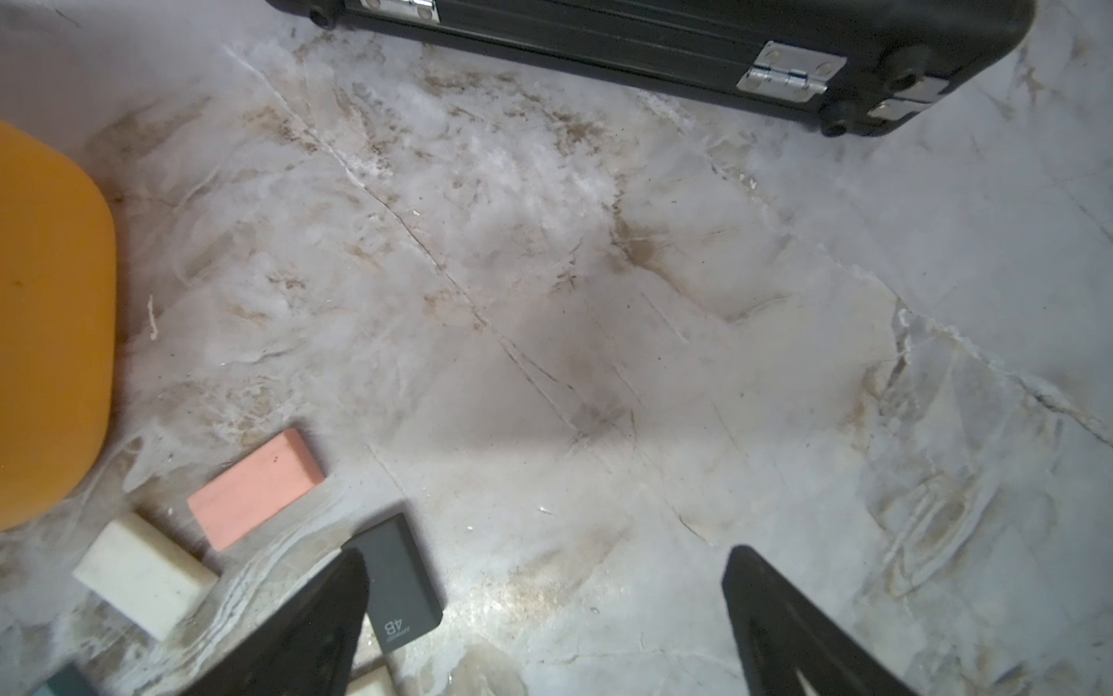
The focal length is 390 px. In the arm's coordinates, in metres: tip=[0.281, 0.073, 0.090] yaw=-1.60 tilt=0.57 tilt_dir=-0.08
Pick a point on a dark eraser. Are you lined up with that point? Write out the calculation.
Dark eraser: pixel (403, 605)
Spot straight below the gripper: (544, 489)
Gap right in the picture ≈ -0.057 m
Gap up in the picture ≈ -0.040 m
Picture right, in the arm's axes = (cos(yaw), sin(yaw)) = (cos(-1.60), sin(-1.60)) = (-0.029, -1.000)
Picture up, in the arm's axes = (-sin(yaw), cos(yaw)) = (1.000, -0.029)
Move = gap right * picture right + gap up * picture up = -0.057 * (-0.029, -1.000) + (-0.040) * (1.000, -0.029) = (-0.038, 0.058) m
Goal = tip + move = (0.281, 0.073) + (-0.038, 0.058) = (0.243, 0.131) m
Length of the move = sqrt((-0.038)^2 + 0.058^2) = 0.069 m
Lined up (within 0.02 m)? 0.069 >= 0.02, so no
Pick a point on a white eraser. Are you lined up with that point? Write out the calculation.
White eraser: pixel (145, 576)
Spot straight below the gripper: (544, 489)
Gap right in the picture ≈ -0.156 m
Gap up in the picture ≈ -0.028 m
Picture right, in the arm's axes = (cos(yaw), sin(yaw)) = (cos(-1.60), sin(-1.60)) = (-0.029, -1.000)
Picture up, in the arm's axes = (-sin(yaw), cos(yaw)) = (1.000, -0.029)
Move = gap right * picture right + gap up * picture up = -0.156 * (-0.029, -1.000) + (-0.028) * (1.000, -0.029) = (-0.023, 0.157) m
Goal = tip + move = (0.281, 0.073) + (-0.023, 0.157) = (0.258, 0.230) m
Length of the move = sqrt((-0.023)^2 + 0.157^2) = 0.159 m
Lined up (within 0.02 m)? 0.159 >= 0.02, so no
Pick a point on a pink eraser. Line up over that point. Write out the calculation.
Pink eraser: pixel (276, 474)
Spot straight below the gripper: (544, 489)
Gap right in the picture ≈ -0.109 m
Gap up in the picture ≈ 0.009 m
Picture right, in the arm's axes = (cos(yaw), sin(yaw)) = (cos(-1.60), sin(-1.60)) = (-0.029, -1.000)
Picture up, in the arm's axes = (-sin(yaw), cos(yaw)) = (1.000, -0.029)
Move = gap right * picture right + gap up * picture up = -0.109 * (-0.029, -1.000) + 0.009 * (1.000, -0.029) = (0.012, 0.109) m
Goal = tip + move = (0.281, 0.073) + (0.012, 0.109) = (0.293, 0.182) m
Length of the move = sqrt(0.012^2 + 0.109^2) = 0.110 m
Lined up already (within 0.02 m)? 0.110 >= 0.02, so no
